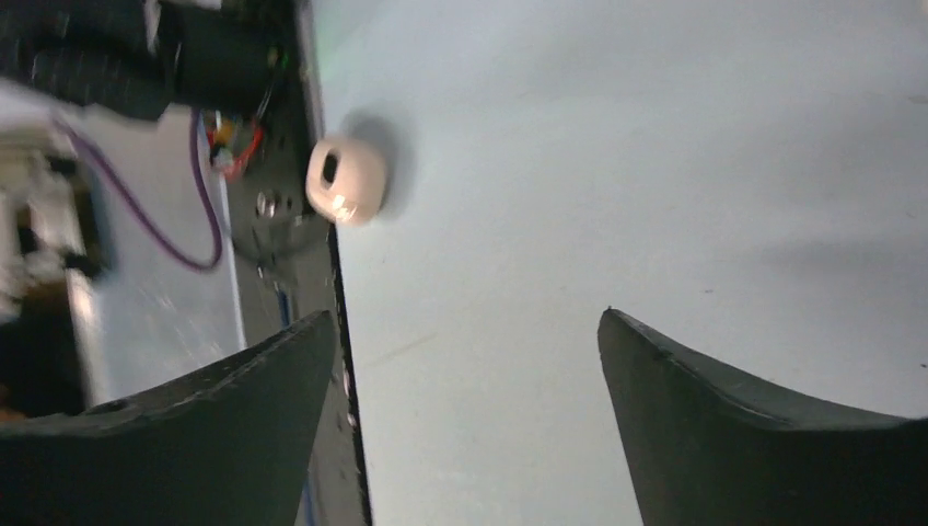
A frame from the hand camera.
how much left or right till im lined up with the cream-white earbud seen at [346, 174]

6.4 cm to the left, more or less.

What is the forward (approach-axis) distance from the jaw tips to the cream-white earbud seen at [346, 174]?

11.4 cm more.

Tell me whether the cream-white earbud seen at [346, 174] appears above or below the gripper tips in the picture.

The cream-white earbud seen at [346, 174] appears above the gripper tips in the picture.

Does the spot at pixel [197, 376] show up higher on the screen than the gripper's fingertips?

No.

